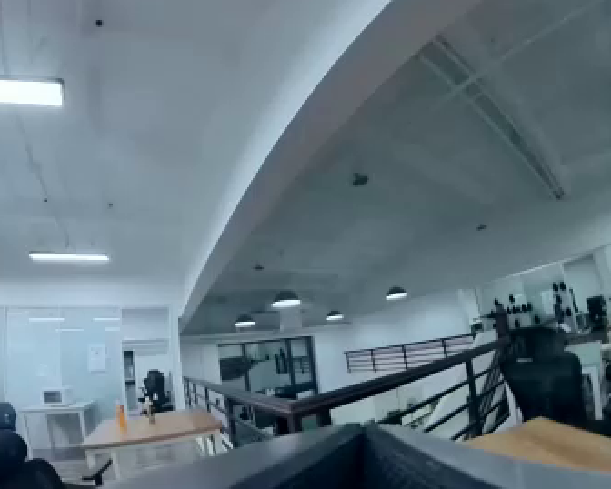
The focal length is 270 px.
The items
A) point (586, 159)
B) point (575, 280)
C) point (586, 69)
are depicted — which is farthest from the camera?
point (575, 280)

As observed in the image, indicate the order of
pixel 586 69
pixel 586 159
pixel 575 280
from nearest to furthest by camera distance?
pixel 586 69 < pixel 586 159 < pixel 575 280

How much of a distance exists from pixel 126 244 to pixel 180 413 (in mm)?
3644

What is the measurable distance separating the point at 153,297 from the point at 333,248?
11.968 ft

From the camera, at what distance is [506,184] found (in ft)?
13.405

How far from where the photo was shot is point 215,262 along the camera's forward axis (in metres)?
2.647

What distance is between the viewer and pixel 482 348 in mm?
1941

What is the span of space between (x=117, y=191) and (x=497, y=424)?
5380mm

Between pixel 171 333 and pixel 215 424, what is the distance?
3475 millimetres

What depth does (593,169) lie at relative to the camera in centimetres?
334.4

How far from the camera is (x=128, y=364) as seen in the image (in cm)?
445.4

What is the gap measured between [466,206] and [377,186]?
2.075m

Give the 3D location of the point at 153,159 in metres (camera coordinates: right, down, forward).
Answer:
(-1.890, -1.078, 3.328)

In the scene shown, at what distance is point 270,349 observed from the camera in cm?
615.5

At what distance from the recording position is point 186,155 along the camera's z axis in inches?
132.98

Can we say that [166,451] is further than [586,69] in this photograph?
Yes

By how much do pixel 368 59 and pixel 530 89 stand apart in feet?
9.107

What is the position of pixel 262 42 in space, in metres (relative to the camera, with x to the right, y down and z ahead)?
(-0.431, -1.758, 2.224)

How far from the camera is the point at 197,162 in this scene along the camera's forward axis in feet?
11.543

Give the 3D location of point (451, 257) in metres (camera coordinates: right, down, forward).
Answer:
(3.180, 0.215, 5.453)

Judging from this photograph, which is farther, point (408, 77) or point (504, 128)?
point (504, 128)

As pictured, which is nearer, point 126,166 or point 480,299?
point 126,166

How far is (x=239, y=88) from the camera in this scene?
8.632ft
